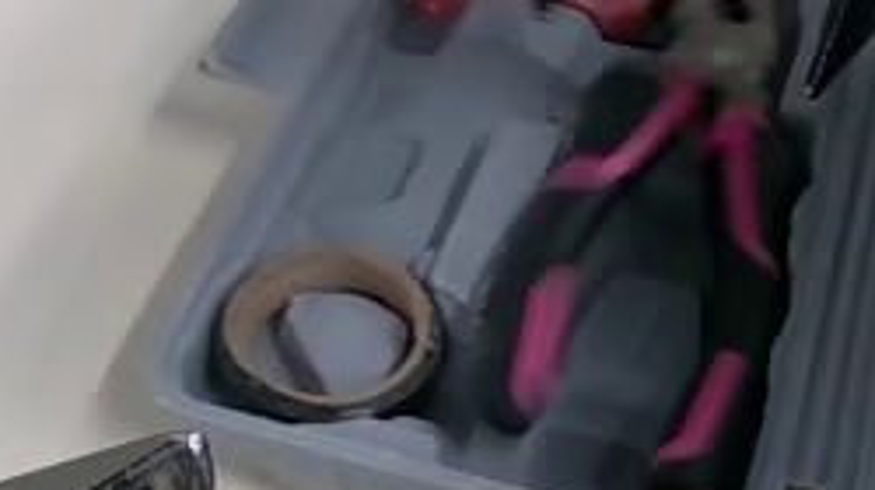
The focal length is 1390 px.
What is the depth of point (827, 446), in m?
0.245
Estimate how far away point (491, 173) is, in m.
0.292
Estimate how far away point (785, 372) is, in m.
0.256
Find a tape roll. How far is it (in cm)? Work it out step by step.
Location: (362, 274)
Edge pixels: (215, 334), (442, 334)
Size in the image = 442 - 215 = 227 px
True size ~ 4.3 cm
Distance from the camera = focal length * true size / size in the image = 1390 * 4.3 / 227 = 26.3 cm
